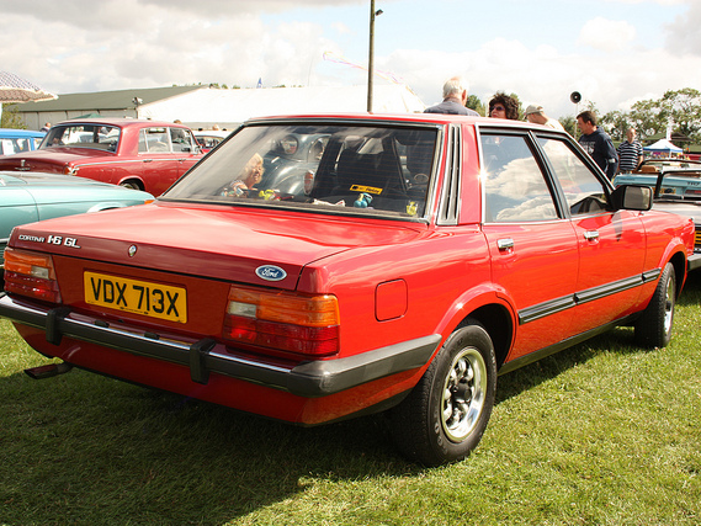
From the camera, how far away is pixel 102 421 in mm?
3108

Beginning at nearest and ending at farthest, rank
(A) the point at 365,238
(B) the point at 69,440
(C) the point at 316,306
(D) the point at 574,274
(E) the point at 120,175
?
(C) the point at 316,306 < (A) the point at 365,238 < (B) the point at 69,440 < (D) the point at 574,274 < (E) the point at 120,175

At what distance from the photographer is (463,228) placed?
2.78 metres

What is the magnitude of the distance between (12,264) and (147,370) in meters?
0.86

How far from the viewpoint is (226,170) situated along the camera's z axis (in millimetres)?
3265

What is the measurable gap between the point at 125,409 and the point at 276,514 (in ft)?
4.03

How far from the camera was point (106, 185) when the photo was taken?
6.22 meters

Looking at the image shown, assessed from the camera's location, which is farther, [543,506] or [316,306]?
[543,506]

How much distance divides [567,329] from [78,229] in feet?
8.28

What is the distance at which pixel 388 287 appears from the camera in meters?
2.28

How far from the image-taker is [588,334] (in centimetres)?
387

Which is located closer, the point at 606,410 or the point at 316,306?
the point at 316,306

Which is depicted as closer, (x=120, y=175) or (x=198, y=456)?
(x=198, y=456)

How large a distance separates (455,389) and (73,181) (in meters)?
4.51

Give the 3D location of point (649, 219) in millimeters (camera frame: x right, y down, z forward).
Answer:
(1979, -285, 4295)

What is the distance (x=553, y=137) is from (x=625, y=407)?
5.15ft

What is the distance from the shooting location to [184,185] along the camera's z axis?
131 inches

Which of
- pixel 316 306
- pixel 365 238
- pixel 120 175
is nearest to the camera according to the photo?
pixel 316 306

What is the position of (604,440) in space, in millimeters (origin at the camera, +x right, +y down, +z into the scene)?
(1234, 862, 3156)

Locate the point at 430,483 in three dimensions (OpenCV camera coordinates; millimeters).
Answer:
(326, 897, 2638)

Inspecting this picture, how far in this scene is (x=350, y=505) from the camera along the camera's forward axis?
2.48 metres

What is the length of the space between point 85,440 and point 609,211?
316cm

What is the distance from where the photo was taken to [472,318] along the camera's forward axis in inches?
114
